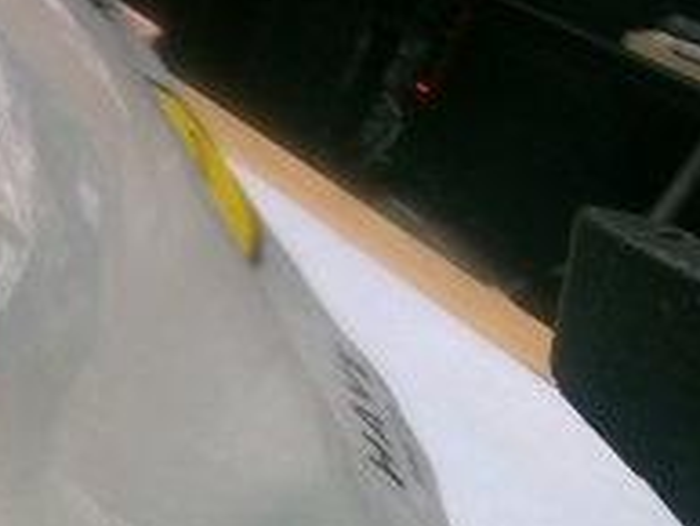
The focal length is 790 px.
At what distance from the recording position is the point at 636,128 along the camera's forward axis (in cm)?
172.9

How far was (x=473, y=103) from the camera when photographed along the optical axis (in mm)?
2140

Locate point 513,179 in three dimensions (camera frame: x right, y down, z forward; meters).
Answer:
(0.388, -0.208, 2.042)

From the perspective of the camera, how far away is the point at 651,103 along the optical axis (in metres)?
1.70

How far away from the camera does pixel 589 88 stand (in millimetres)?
1837

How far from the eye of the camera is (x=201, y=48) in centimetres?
160.8

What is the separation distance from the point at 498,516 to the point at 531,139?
5.519 ft

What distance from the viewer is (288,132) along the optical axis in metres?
1.79

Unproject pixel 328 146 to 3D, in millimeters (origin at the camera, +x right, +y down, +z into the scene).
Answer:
(-62, -296, 2024)

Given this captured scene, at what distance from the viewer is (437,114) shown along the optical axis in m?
2.22

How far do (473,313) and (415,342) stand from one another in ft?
0.32

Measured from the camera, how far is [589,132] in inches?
72.21

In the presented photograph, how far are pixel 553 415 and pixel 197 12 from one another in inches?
51.84

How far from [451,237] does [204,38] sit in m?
0.89

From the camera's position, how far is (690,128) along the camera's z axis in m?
1.63

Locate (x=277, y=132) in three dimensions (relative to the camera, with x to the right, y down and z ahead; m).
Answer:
(-0.167, -0.295, 1.771)
